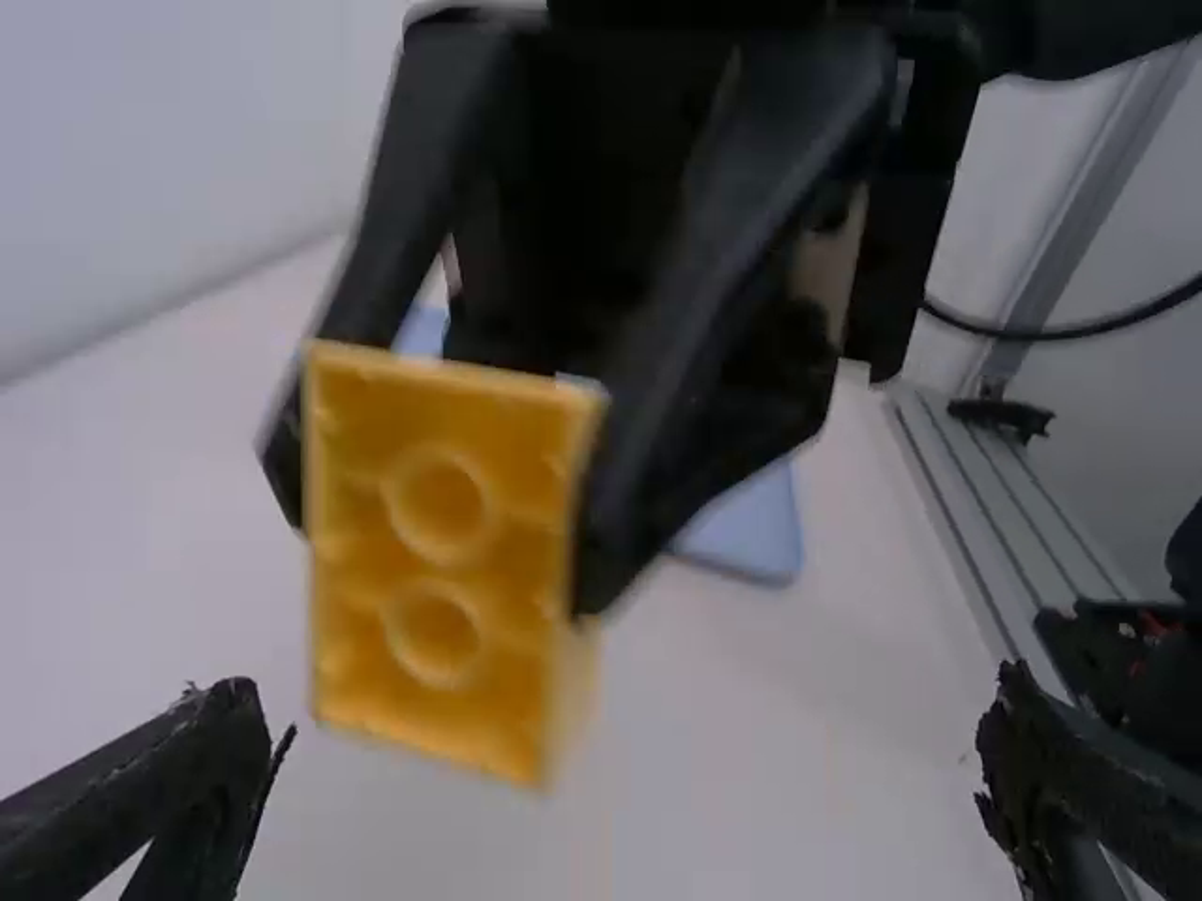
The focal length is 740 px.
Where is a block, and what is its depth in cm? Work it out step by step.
Pixel: (453, 656)
Opposite edges: (443, 758), (455, 362)
Span in the image = sqrt((455 - 443)**2 + (758 - 362)**2) = 396 px
Real span ~ 4.3 cm
Depth = focal length * real span / span in the image = 740 * 4.3 / 396 = 8.0 cm
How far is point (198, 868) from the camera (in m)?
0.081
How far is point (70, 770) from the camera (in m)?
0.068
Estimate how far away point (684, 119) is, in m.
0.119
